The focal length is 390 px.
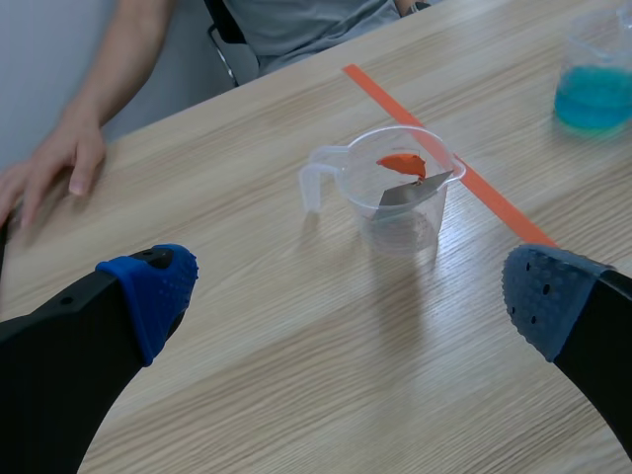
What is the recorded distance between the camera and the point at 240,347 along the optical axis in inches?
13.26

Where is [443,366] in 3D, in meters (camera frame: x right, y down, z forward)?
(0.096, 0.094, 0.298)

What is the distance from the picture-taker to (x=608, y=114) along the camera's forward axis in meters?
0.383

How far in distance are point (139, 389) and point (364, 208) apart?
0.244m

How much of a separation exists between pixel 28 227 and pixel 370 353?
44.2cm

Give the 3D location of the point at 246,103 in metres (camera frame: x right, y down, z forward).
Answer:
(-0.102, -0.199, 0.541)

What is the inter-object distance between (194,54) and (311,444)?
92.6 cm

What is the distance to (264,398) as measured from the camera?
308 mm

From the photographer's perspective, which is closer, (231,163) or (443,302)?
(443,302)

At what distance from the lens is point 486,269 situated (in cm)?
33.8

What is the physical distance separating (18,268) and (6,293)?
0.032 m

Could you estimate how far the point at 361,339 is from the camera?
322 millimetres

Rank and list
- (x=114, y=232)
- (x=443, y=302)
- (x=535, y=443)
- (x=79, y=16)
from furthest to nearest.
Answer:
1. (x=79, y=16)
2. (x=114, y=232)
3. (x=443, y=302)
4. (x=535, y=443)

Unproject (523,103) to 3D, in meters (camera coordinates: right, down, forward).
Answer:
(0.237, -0.165, 0.445)

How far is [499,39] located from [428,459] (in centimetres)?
53.0

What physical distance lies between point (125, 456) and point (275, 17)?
0.827m

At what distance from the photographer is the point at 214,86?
1010 mm

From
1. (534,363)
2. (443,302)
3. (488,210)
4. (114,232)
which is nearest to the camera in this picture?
(534,363)

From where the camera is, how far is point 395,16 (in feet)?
2.754

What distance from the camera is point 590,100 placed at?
0.382 metres

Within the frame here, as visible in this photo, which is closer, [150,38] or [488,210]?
[488,210]

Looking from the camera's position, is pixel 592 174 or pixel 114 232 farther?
pixel 114 232

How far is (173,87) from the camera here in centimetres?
89.5
